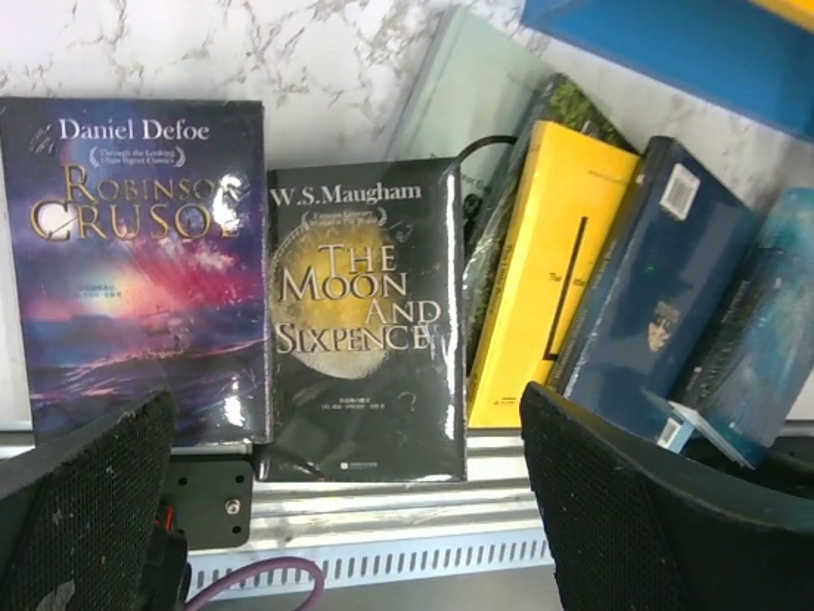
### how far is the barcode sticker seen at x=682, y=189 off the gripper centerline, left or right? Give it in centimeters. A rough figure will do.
right by 25 centimeters

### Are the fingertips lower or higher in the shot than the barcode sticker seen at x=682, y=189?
lower

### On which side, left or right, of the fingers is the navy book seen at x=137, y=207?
left

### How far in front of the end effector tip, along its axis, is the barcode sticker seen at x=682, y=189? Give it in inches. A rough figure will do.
11 inches

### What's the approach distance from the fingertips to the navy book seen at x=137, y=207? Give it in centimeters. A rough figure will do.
19 centimeters

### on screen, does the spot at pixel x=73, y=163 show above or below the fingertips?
above

